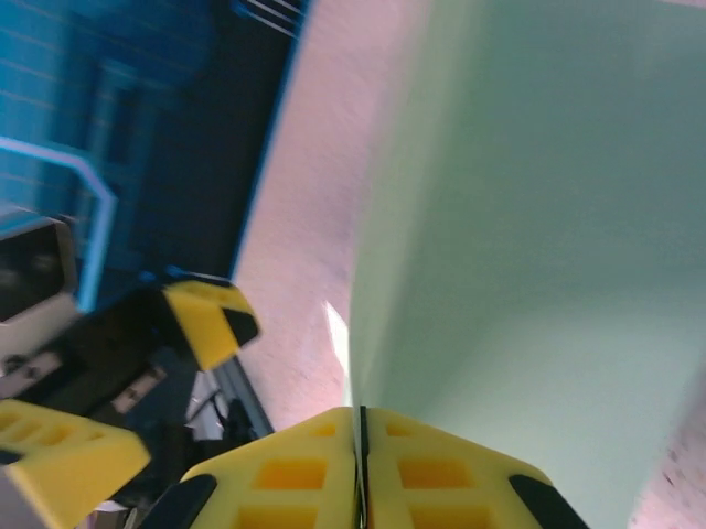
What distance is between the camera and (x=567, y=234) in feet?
0.764

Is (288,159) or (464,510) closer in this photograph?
(464,510)

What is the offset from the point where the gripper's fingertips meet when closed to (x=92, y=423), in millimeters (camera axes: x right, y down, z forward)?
(-103, 25, 72)

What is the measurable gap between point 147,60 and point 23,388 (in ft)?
1.881

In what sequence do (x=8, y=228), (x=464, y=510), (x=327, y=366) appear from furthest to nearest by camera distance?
(x=327, y=366) → (x=8, y=228) → (x=464, y=510)

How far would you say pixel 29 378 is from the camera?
0.681ft

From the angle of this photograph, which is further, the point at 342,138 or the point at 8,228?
the point at 342,138

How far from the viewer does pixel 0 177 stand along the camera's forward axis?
23.23 inches

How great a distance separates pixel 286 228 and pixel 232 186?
0.716ft

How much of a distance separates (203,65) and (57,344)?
57.0 cm

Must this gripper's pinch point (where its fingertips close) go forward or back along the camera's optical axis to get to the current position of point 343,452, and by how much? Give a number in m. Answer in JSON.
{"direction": "back", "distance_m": 0.024}

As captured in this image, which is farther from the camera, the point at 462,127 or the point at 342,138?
the point at 342,138

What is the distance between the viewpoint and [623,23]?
0.229 m

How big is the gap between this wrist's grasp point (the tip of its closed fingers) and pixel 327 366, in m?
0.343

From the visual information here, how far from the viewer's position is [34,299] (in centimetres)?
20.6

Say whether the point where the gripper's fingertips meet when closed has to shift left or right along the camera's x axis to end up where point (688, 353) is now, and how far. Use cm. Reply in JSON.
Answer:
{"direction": "right", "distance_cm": 14.2}

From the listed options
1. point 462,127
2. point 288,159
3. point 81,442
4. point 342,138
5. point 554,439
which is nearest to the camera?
point 81,442

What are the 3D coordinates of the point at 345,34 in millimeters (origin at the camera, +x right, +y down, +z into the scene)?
(-11, -288, 527)

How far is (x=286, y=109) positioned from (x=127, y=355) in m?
0.506

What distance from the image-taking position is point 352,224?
0.435 meters

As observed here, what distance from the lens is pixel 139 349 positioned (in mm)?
259

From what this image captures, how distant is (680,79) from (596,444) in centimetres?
17.9

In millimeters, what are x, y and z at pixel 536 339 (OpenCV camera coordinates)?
(99, 39, 235)

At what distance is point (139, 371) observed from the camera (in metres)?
0.257

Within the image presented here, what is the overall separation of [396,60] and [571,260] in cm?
28.8

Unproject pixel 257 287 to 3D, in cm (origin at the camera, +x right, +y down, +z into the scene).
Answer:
(-14.1, 2.6, 63.0)

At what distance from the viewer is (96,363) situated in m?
0.235
